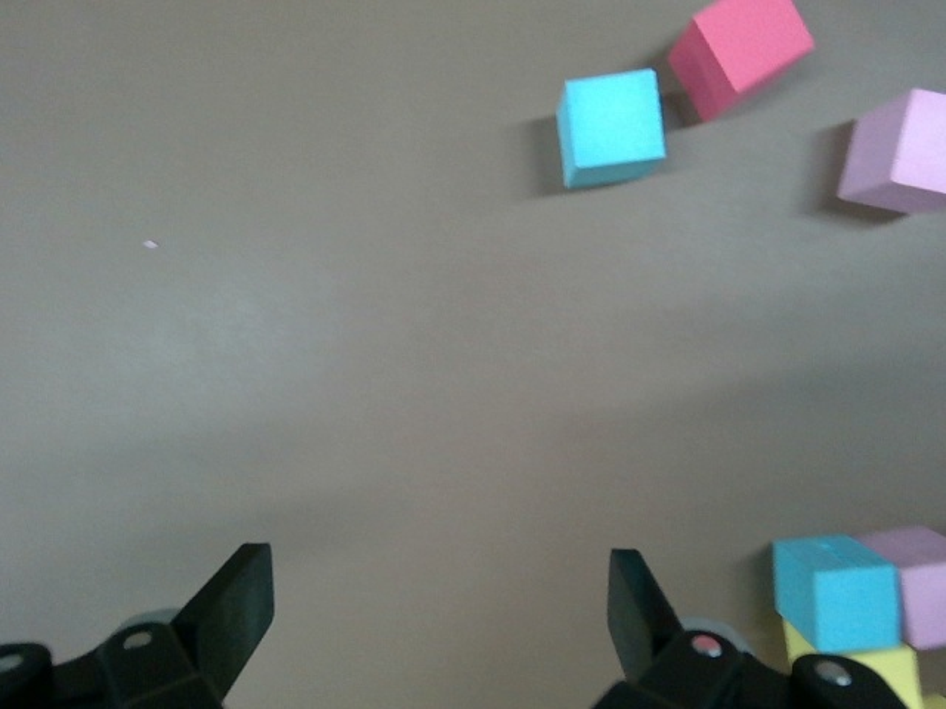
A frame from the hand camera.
Prompt: If someone blew on the light blue block at [835, 587] from the side facing the middle of the photo, which way would it drift in the image, left or right?
Response: right

Prompt: A hand reaching in from which edge of the photo is more likely to knock the pink block at [895, 170], right or left?
Response: right

Prompt: From the camera's view, which way, right or left, would the pink block at [895, 170] need to slide to meet the gripper?
Response: left

Prompt: In an image editor, if I drag the gripper horizontally until it overlaps the light blue block at [835, 587], which direction, right or left, do I drag?
Response: right

